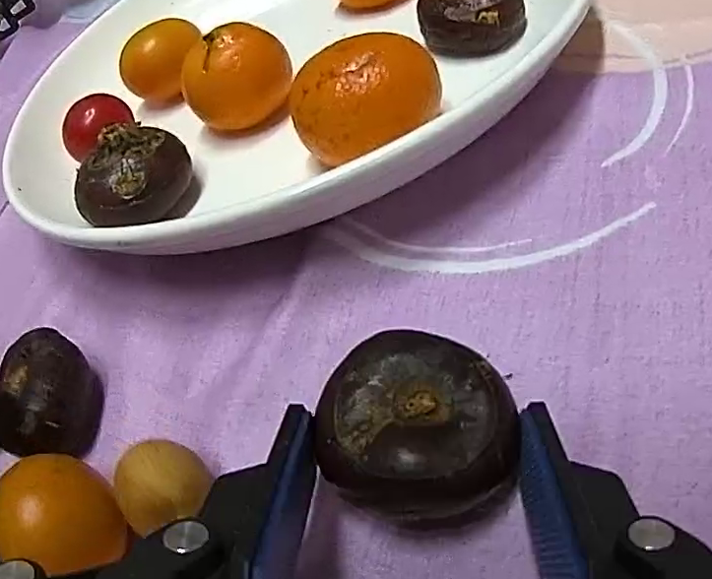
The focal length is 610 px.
1. dist the spot at <639, 244> to the spot at <237, 499> (inches)?
4.5 inches
2. what's the real distance the spot at <270, 305> to the spot at <170, 554>
Use inches.
4.0 inches
3. Estimate the distance from the camera to the spot at <237, 499>. Use inches.
3.6 inches
